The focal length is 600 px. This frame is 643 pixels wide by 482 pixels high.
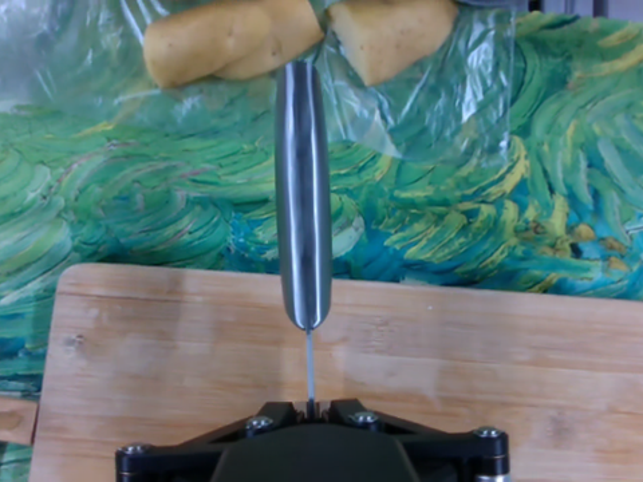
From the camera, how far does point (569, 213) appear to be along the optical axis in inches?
13.83

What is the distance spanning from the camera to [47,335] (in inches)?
12.96

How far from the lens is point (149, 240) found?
1.111 ft

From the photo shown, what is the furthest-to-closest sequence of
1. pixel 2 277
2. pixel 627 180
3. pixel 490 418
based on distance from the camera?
pixel 627 180 → pixel 2 277 → pixel 490 418

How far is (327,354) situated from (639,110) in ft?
0.781

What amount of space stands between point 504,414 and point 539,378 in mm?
27

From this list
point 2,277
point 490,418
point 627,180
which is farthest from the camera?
point 627,180

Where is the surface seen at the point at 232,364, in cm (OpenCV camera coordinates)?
(-4.6, 6.5, 31.4)

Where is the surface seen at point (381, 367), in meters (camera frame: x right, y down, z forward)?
(0.031, 0.066, 0.316)

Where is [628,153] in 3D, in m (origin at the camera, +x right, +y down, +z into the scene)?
(0.182, -0.052, 0.362)

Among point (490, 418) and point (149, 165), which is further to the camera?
point (149, 165)

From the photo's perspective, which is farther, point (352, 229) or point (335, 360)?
point (352, 229)

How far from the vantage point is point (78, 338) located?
1.035 ft

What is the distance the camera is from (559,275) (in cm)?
34.1

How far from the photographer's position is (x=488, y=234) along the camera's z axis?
345 mm

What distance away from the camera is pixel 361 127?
1.178 ft

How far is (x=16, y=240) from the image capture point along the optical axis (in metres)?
0.339

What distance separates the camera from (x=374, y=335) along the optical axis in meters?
0.319

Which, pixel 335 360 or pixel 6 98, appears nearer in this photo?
pixel 335 360

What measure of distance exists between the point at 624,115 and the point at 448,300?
0.530ft

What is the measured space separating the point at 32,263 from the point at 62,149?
68 millimetres

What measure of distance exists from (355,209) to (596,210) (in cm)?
14.0

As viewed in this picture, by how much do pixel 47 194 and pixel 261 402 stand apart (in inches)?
6.70
